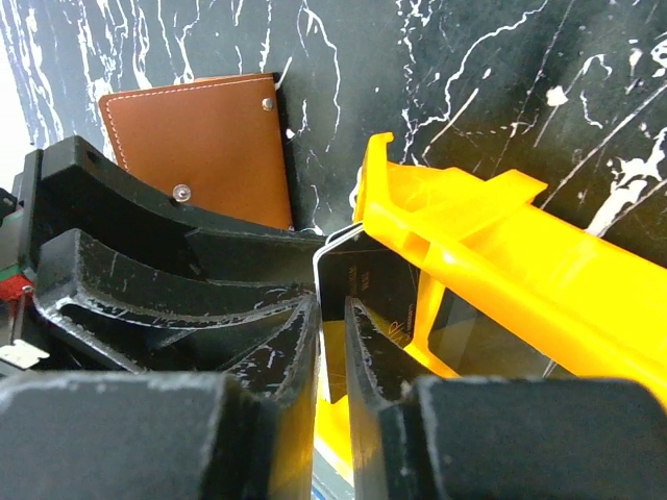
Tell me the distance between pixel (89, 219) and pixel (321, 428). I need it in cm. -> I'd say 11.4 centimeters.
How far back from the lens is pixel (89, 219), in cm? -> Close to 13.2 centimeters.
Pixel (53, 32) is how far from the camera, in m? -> Pixel (53, 32) sits about 0.381 meters away.
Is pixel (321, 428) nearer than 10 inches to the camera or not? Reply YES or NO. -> YES
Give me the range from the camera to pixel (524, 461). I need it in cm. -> Roughly 3.0 centimeters.
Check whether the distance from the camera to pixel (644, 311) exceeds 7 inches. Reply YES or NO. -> NO
